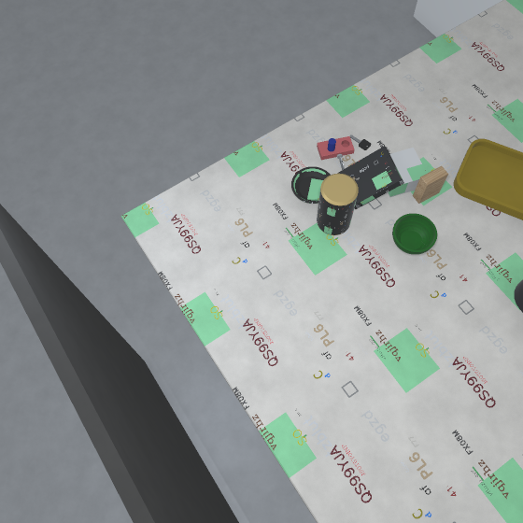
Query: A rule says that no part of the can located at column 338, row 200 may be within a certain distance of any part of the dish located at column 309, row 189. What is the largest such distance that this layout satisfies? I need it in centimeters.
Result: 0.9cm
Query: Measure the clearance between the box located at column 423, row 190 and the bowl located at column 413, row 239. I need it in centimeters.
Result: 4.3cm
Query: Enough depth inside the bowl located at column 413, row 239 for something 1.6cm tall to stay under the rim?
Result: yes
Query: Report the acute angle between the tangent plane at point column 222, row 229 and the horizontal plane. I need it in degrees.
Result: 0 degrees
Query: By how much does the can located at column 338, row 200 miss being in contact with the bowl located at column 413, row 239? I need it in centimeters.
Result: 7.9cm
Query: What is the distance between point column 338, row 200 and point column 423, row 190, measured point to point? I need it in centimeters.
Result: 19.7cm
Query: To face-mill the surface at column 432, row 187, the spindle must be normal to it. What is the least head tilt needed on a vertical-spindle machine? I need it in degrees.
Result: 89 degrees
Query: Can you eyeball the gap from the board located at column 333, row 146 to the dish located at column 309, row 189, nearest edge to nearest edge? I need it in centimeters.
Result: 2.8cm
